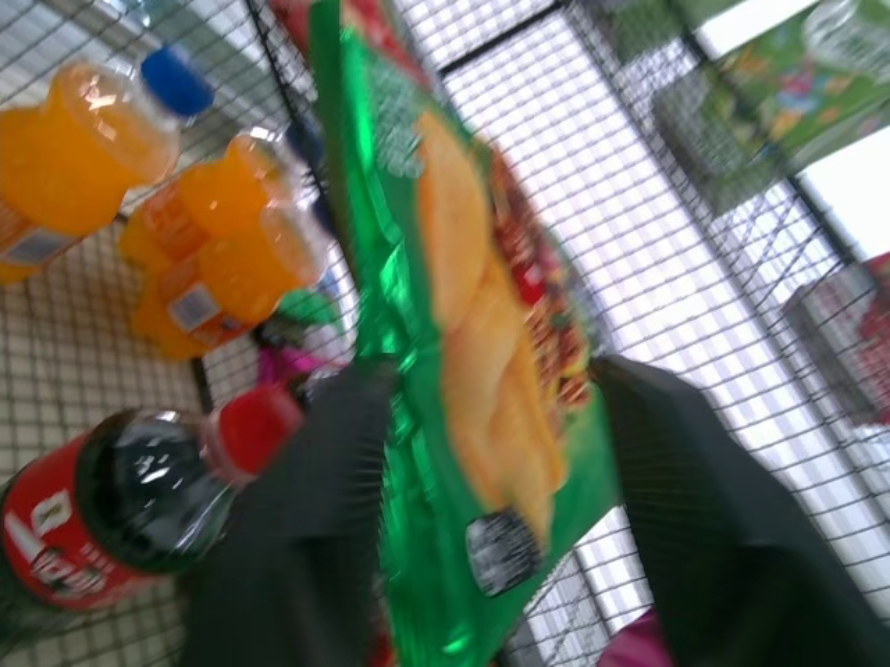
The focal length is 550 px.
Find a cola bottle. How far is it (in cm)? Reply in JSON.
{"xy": [118, 510], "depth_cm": 17.3}
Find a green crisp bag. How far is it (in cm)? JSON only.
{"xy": [502, 475], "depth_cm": 11.7}
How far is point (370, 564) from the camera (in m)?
0.07
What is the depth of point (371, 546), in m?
0.07
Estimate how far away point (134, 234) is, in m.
0.36
